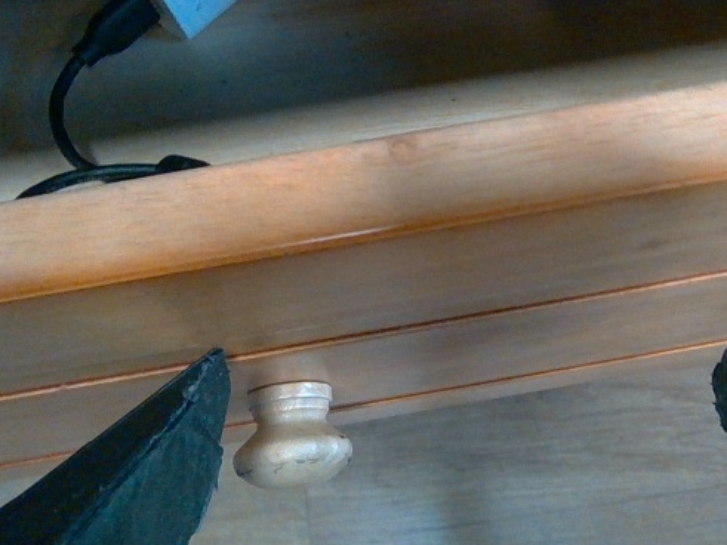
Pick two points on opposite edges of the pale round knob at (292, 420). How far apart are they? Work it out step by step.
Physical size ≈ 2.1 cm
Endpoints: (292, 382), (292, 486)
Size in pixels = 486 - 382 = 104 px
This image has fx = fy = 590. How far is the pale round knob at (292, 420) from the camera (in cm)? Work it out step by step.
Distance = focal length × physical size / size in pixels = 590 × 2.1 / 104 = 11.9 cm
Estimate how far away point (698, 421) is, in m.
0.42
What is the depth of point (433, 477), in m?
0.42
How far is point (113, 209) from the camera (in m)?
0.07
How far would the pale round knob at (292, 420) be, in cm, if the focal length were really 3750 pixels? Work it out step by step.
Distance = focal length × physical size / size in pixels = 3750 × 2.1 / 104 = 75.7 cm
